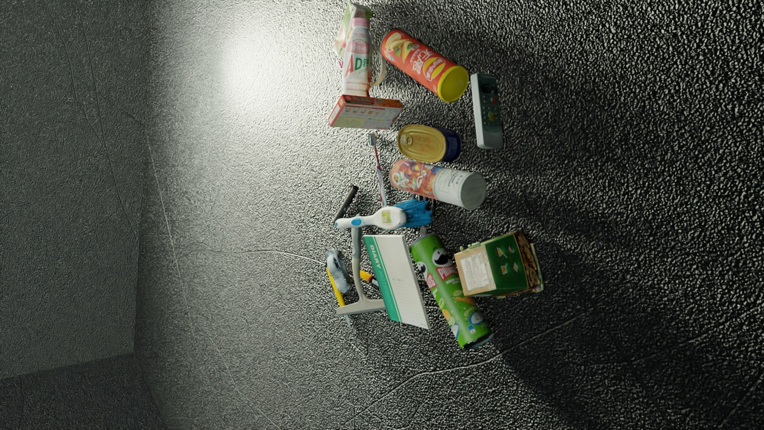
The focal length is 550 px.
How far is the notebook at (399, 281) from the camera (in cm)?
119.0
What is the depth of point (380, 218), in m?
1.202
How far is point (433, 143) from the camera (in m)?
1.100
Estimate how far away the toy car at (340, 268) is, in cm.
144.2
